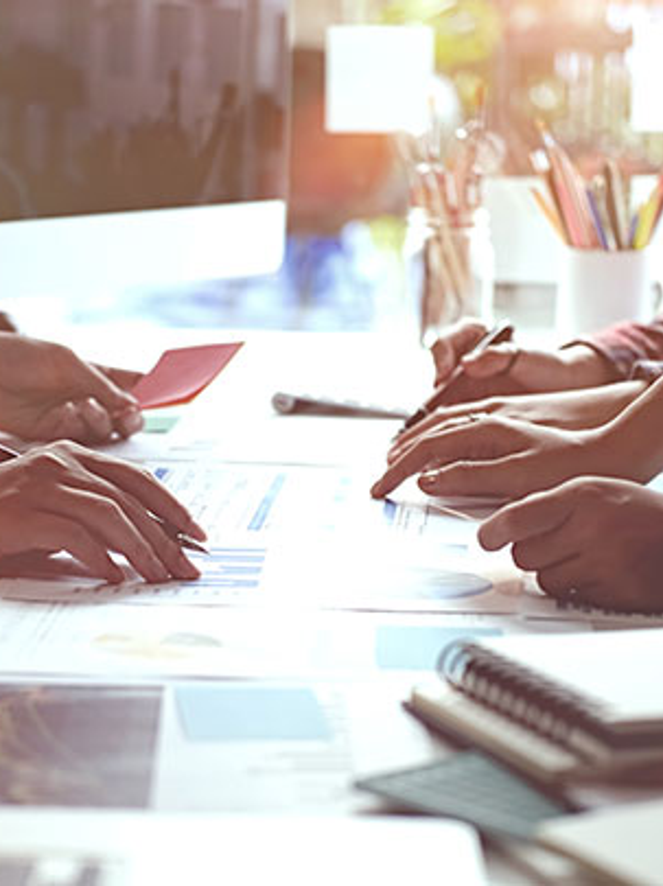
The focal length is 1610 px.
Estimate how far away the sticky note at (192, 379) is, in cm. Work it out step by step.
Edges: (130, 393), (243, 343)
True span ≈ 11.6 cm
Span in pixels = √((243 - 130)² + (393 - 343)²) = 124 px
Distance from the camera = focal length × true span / span in pixels = 1610 × 11.6 / 124 = 150.6 cm
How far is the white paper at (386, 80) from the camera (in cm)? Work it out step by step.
Edges: (325, 80), (433, 80)
True span ≈ 14.8 cm
Span in pixels = 433 - 325 = 108 px
Distance from the camera = focal length × true span / span in pixels = 1610 × 14.8 / 108 = 220.6 cm
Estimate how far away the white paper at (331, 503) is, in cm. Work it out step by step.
Edges: (193, 515), (476, 523)
True span ≈ 20.0 cm
Span in pixels = √((476 - 193)² + (523 - 515)²) = 283 px
Distance from the camera = focal length × true span / span in pixels = 1610 × 20.0 / 283 = 113.8 cm
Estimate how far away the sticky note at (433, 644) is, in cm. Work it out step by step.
Edges: (376, 630), (501, 631)
True span ≈ 6.2 cm
Span in pixels = √((501 - 376)² + (631 - 630)²) = 125 px
Distance from the camera = focal length × true span / span in pixels = 1610 × 6.2 / 125 = 79.9 cm
